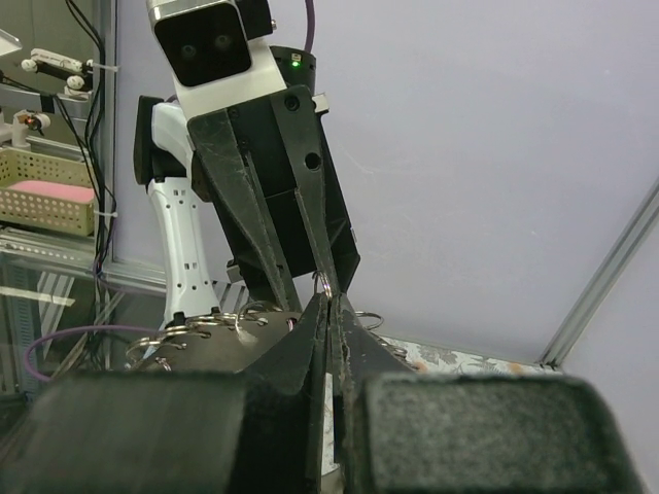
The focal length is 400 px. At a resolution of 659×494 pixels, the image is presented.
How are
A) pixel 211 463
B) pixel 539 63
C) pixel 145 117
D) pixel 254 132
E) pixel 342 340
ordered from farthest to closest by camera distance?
pixel 539 63, pixel 145 117, pixel 254 132, pixel 342 340, pixel 211 463

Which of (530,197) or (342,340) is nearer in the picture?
(342,340)

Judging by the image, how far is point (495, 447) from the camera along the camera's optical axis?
0.100 feet

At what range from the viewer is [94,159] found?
69.7cm

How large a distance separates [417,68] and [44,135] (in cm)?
104.9

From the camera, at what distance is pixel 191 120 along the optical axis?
0.200 meters

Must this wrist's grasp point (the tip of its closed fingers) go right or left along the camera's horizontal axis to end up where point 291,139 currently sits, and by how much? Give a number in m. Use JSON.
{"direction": "left", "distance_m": 0.020}

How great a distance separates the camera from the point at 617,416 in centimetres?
76.2

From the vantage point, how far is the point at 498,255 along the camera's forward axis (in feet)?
2.722

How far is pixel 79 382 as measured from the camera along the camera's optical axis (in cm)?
3.4

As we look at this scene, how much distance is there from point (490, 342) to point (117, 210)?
84.6 cm

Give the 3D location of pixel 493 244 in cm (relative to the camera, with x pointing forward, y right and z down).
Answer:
(81.8, 32.7, -1.5)

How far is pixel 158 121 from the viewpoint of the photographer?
0.491m

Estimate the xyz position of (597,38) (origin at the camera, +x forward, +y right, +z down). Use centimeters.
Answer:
(64.7, 43.0, -34.6)

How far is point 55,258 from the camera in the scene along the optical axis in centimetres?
77.0

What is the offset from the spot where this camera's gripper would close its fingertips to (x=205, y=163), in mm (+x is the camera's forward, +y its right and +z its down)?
(49, -62, -62)

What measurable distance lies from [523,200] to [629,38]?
300 millimetres

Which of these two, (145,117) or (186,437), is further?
(145,117)

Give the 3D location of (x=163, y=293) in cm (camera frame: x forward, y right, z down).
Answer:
(78.9, -33.4, 8.3)

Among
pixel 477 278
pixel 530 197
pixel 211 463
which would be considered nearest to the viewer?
pixel 211 463

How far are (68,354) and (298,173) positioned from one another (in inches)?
22.98

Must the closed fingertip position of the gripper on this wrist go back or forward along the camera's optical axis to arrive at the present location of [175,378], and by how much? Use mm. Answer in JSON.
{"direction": "back", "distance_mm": 114}

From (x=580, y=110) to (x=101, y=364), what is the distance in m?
0.890

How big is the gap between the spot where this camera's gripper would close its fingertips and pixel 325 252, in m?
0.036

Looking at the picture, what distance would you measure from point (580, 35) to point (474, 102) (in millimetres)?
188

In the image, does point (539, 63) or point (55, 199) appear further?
point (55, 199)

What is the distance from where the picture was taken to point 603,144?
726 mm
